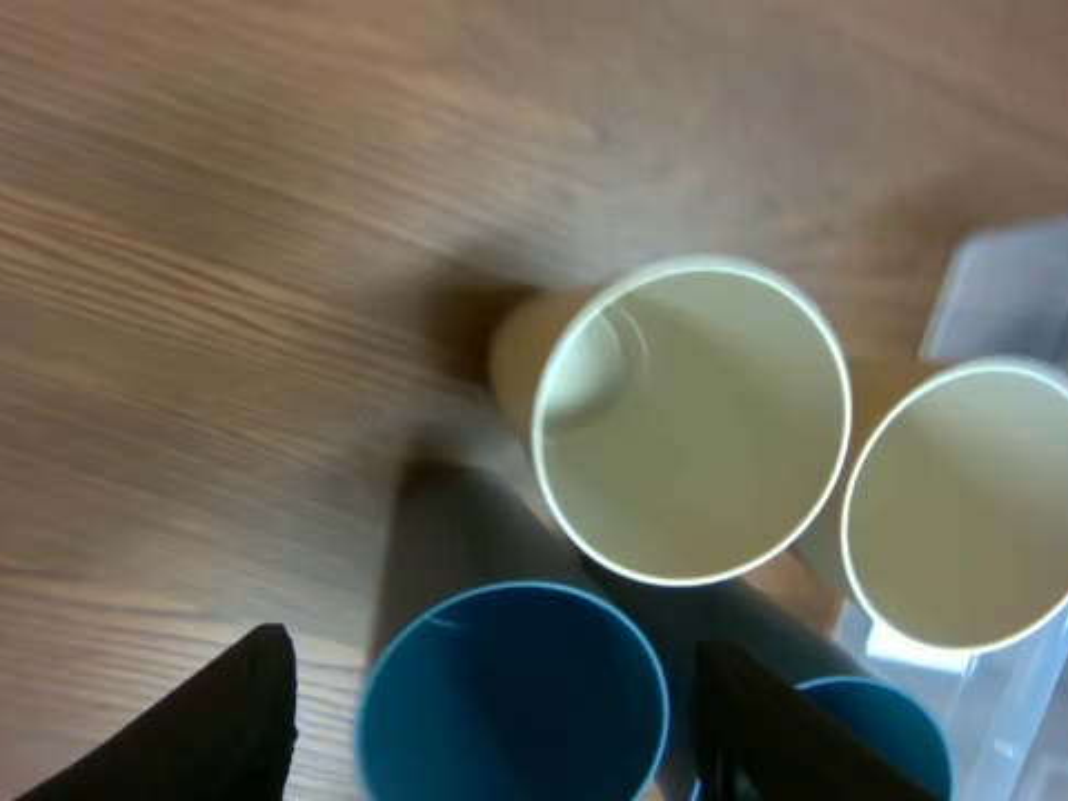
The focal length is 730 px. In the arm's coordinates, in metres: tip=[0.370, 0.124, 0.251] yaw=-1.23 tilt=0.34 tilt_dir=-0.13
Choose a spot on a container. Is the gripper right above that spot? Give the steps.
Container: at (1022, 704)
Going straight down, the gripper lands at: (411, 391)
Gap right in the picture ≈ 0.224 m
Gap up in the picture ≈ -0.103 m
Picture right, in the arm's axes = (cos(yaw), sin(yaw)) = (cos(-1.23), sin(-1.23)) = (0.334, -0.942)
Picture up, in the arm's axes = (-sin(yaw), cos(yaw)) = (0.942, 0.334)
Move = gap right · picture right + gap up · picture up = 0.224 · (0.334, -0.942) + (-0.103) · (0.942, 0.334) = (-0.022, -0.245) m
Target = tip + move = (0.370, 0.124) + (-0.022, -0.245) = (0.348, -0.121) m
Length of the move = √((-0.022)² + (-0.245)²) = 0.246 m
Lined up (within 0.02 m)? 0.246 ≥ 0.02, so no
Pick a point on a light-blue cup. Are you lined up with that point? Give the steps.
Light-blue cup: at (512, 713)
Going straight down, the gripper lands at: (411, 391)
Gap right in the picture ≈ 0.033 m
Gap up in the picture ≈ -0.109 m
Picture right, in the arm's axes = (cos(yaw), sin(yaw)) = (cos(-1.23), sin(-1.23)) = (0.334, -0.942)
Picture up, in the arm's axes = (-sin(yaw), cos(yaw)) = (0.942, 0.334)
Move = gap right · picture right + gap up · picture up = 0.033 · (0.334, -0.942) + (-0.109) · (0.942, 0.334) = (-0.092, -0.067) m
Target = tip + move = (0.370, 0.124) + (-0.092, -0.067) = (0.278, 0.057) m
Length of the move = √((-0.092)² + (-0.067)²) = 0.114 m
Lined up (within 0.02 m)? 0.114 ≥ 0.02, so no
